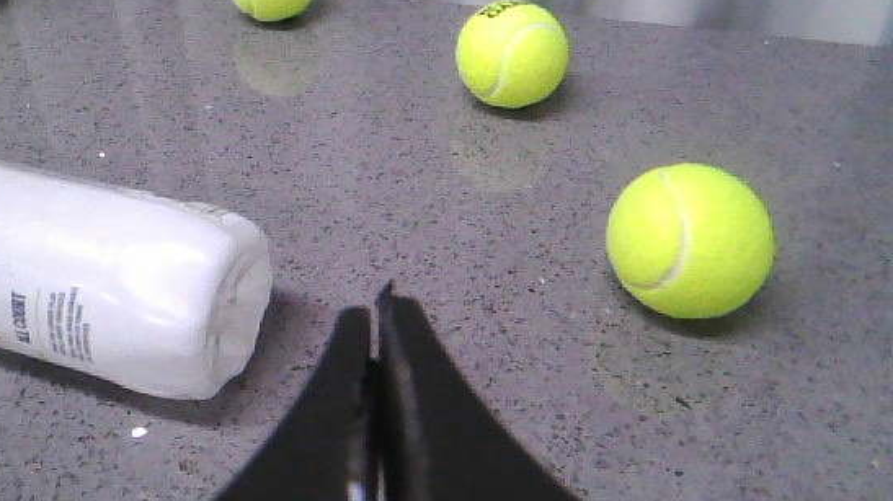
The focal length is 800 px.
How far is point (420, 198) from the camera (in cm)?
42.2
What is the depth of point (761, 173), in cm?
44.3
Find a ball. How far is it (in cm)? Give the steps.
Location: (691, 243)
Endpoints: (690, 164), (690, 317)
Span in pixels = 317 - 164 = 153 px
True span ≈ 6.4 cm
Distance = focal length · true span / span in pixels = 800 · 6.4 / 153 = 33.5 cm
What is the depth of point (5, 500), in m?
0.277
